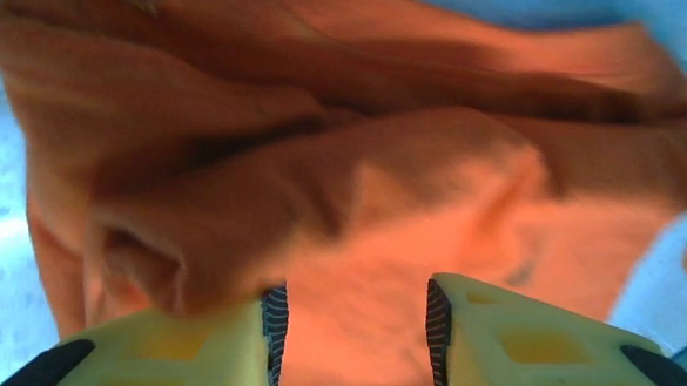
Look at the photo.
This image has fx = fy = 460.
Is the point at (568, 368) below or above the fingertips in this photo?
In the photo, the point at (568, 368) is below the fingertips.
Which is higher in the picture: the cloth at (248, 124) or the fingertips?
The cloth at (248, 124) is higher in the picture.
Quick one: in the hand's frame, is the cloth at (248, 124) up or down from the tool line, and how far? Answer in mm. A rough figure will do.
Shift 30 millimetres up to line up.
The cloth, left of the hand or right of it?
I'd say left.
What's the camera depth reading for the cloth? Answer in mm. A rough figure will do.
It's about 96 millimetres away.
